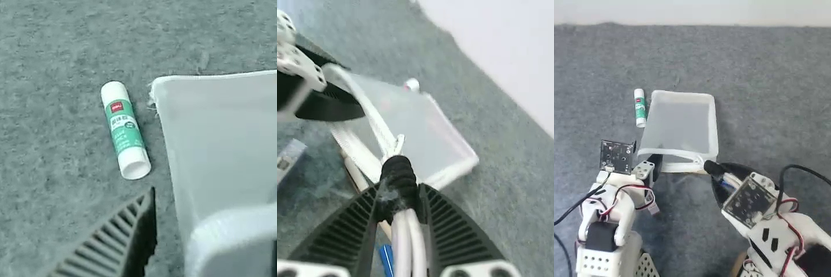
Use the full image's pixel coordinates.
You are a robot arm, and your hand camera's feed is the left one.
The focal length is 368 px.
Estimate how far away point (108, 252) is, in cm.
9.6
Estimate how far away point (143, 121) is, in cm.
31.1
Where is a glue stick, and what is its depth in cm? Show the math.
Location: (125, 140)
Opposite edges: (111, 134), (138, 126)
Apparent size = √((138 − 111)² + (134 − 126)²) = 28 px
Physical size ≈ 2.2 cm
Depth = focal length × physical size / apparent size = 368 × 2.2 / 28 = 28.9 cm
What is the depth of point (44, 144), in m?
0.296
